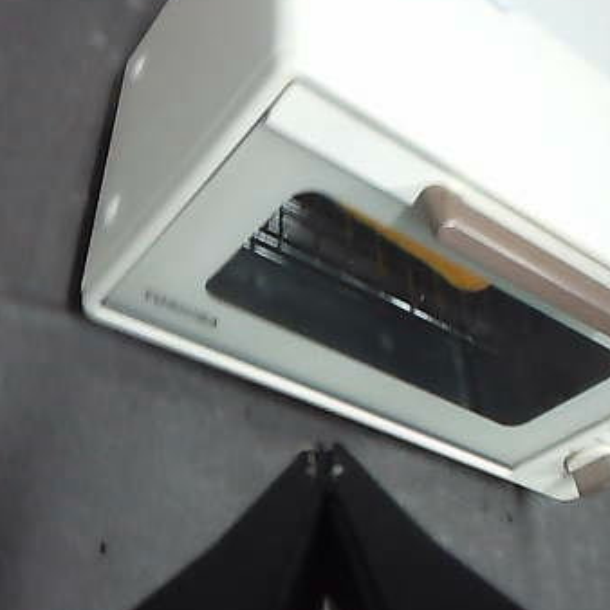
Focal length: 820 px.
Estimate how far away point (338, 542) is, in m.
0.104
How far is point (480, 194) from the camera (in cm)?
33.7
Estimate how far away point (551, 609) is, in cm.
53.1
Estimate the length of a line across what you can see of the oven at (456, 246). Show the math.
True size: about 25.4 cm
Opposite edges: (385, 432), (540, 30)
Apparent size = sqrt((540 - 385)^2 + (432 - 30)^2) = 431 px
